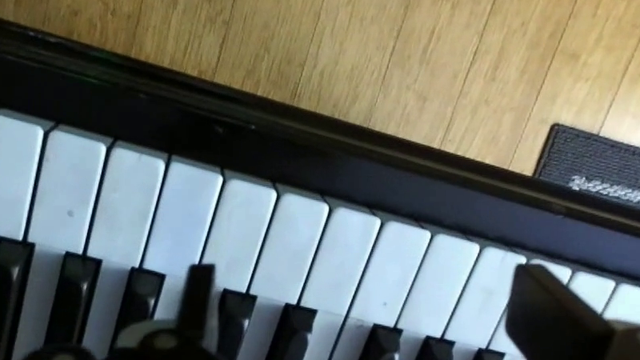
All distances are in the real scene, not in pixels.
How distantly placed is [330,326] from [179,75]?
0.142 m

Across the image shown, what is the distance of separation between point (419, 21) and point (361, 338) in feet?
2.560

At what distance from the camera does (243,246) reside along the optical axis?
0.241m

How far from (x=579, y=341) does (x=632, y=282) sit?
0.600 feet

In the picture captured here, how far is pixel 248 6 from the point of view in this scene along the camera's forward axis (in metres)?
0.916

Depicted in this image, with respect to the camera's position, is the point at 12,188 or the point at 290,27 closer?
the point at 12,188

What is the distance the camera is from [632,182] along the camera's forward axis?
110.6 centimetres

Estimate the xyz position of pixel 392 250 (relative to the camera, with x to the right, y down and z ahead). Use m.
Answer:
(0.030, 0.031, 0.255)

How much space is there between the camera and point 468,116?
1.012 m

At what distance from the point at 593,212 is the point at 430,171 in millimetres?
85

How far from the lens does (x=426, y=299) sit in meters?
0.265

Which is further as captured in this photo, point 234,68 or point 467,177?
point 234,68

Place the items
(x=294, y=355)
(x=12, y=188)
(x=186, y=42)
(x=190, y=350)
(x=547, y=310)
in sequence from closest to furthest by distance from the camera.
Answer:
(x=190, y=350) < (x=547, y=310) < (x=12, y=188) < (x=294, y=355) < (x=186, y=42)

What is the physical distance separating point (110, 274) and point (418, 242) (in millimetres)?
131

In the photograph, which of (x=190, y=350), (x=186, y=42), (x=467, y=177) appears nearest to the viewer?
(x=190, y=350)

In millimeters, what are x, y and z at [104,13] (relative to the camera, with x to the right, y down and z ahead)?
(-339, -263, 910)

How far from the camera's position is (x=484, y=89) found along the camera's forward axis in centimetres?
100.7

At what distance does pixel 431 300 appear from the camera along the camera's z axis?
0.265 m

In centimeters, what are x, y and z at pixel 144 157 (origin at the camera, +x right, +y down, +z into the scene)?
(-6.9, -0.9, 22.4)

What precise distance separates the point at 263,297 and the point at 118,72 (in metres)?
0.118

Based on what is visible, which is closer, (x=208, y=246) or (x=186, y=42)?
(x=208, y=246)

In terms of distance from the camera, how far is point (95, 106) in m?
0.236

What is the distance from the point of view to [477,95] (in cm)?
100.7
